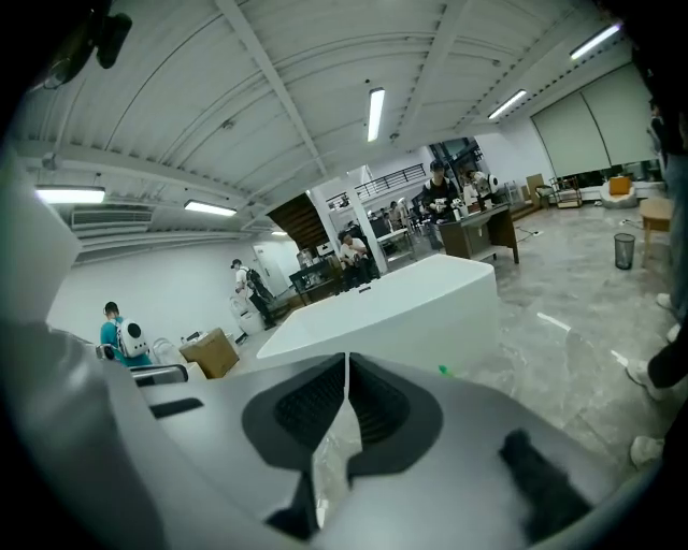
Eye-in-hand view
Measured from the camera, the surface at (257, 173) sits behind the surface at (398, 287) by 1.2m.
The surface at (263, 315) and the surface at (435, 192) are 4.3m apart.
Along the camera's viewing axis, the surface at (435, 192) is 1.9m out.
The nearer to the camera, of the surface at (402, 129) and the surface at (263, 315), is the surface at (402, 129).
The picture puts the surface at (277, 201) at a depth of 3.8m.
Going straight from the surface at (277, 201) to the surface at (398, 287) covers 3.8m.
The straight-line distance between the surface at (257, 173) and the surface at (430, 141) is 4.2m.
